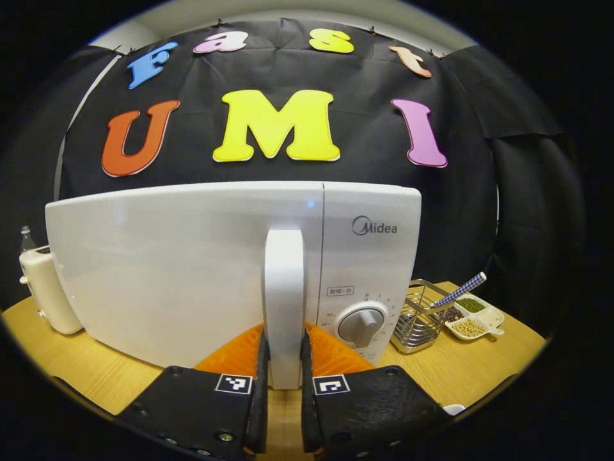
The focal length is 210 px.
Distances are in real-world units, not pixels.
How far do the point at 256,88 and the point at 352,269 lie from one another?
627 mm

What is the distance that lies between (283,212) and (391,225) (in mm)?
66

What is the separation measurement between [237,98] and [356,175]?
0.421 metres

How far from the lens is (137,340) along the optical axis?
0.122 metres

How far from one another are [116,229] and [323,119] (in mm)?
549

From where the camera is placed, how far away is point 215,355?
0.265 ft

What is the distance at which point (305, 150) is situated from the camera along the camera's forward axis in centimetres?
48.7

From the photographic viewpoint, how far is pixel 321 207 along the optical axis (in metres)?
0.113

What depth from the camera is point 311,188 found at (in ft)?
0.365

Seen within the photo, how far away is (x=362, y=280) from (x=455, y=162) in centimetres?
69.0

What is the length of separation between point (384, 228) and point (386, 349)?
241 mm

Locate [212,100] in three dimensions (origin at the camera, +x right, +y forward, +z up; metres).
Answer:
(-0.266, 0.438, 0.438)

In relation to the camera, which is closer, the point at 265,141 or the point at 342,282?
the point at 342,282

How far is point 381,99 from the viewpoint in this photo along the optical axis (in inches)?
19.38

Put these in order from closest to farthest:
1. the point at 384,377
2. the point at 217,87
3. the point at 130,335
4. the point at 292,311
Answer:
the point at 384,377, the point at 292,311, the point at 130,335, the point at 217,87

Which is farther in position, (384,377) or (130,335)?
(130,335)

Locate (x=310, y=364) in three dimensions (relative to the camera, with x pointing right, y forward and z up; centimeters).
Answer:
(0.3, 7.9, -7.3)

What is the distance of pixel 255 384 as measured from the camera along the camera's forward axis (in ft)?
0.196

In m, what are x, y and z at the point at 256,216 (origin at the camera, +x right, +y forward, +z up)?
(-0.028, 0.110, 0.009)

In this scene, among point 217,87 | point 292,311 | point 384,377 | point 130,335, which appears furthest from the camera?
point 217,87

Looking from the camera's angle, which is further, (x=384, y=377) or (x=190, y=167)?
(x=190, y=167)

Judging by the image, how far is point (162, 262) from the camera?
0.109m

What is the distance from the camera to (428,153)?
0.514 meters
